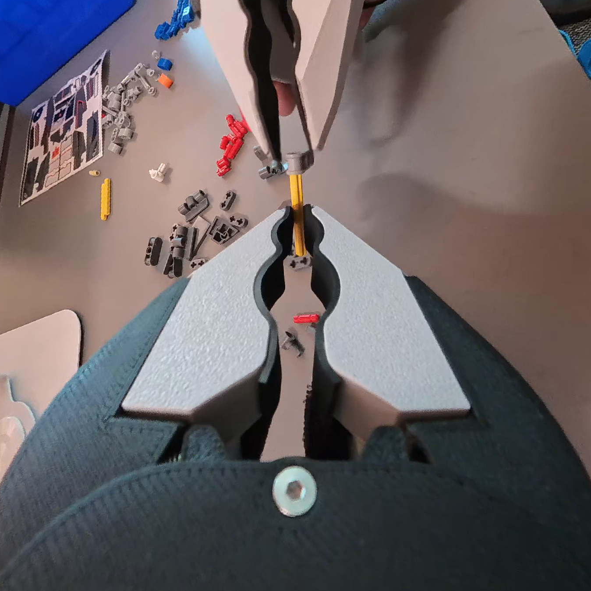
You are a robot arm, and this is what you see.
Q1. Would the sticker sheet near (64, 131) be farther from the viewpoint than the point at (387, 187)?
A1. yes

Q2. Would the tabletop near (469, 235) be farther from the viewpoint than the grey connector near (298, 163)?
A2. yes

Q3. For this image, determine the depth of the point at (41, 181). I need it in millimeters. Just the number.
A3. 405

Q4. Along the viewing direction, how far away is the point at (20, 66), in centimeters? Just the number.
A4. 42.4

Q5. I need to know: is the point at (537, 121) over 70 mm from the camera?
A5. yes

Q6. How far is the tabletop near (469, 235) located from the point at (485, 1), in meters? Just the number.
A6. 0.141

